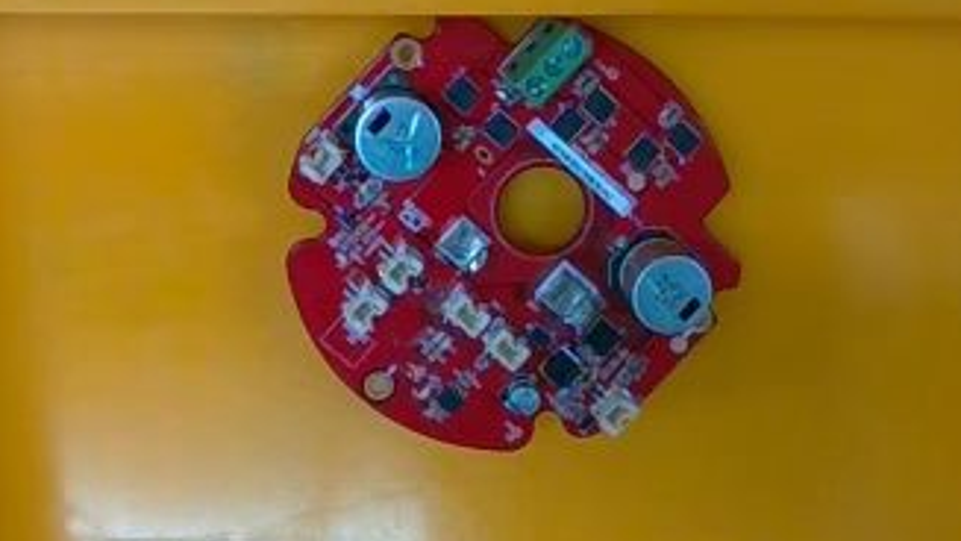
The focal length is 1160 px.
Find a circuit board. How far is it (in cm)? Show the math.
Pixel: (415, 286)
Edges: (365, 398), (650, 65)
Size in the image = √((650 − 365)² + (398 − 65)²) = 438 px
Real size ≈ 9.1 cm
Distance from the camera = focal length × real size / size in the image = 1160 × 9.1 / 438 = 24.1 cm
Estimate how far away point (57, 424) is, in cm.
26.2
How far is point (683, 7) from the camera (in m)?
0.17
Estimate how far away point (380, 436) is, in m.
0.26
